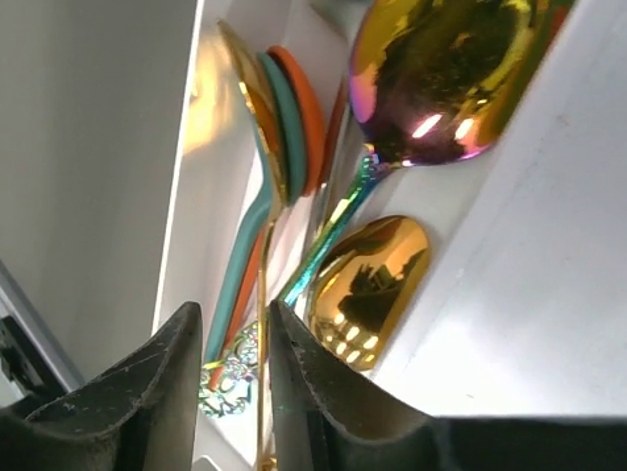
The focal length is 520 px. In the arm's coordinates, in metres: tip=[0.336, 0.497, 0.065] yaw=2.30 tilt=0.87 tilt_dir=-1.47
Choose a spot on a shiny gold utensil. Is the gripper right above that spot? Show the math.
Shiny gold utensil: at (369, 279)
Spot straight below the gripper: (298, 276)
Offset right in the image ~ 0.023 m
Offset up in the image ~ 0.006 m
Image right, in the arm's axes = (cos(yaw), sin(yaw)) = (cos(2.30), sin(2.30)) = (-0.666, 0.746)
Image up, in the arm's axes = (-sin(yaw), cos(yaw)) = (-0.746, -0.666)
Move = offset right * image right + offset up * image up = 0.023 * (-0.666, 0.746) + 0.006 * (-0.746, -0.666) = (-0.020, 0.013) m
Goal = tip + move = (0.336, 0.497) + (-0.020, 0.013) = (0.316, 0.510) m
Length of the move = sqrt((-0.020)**2 + 0.013**2) = 0.024 m
Lined up (within 0.02 m)? 0.024 >= 0.02, so no
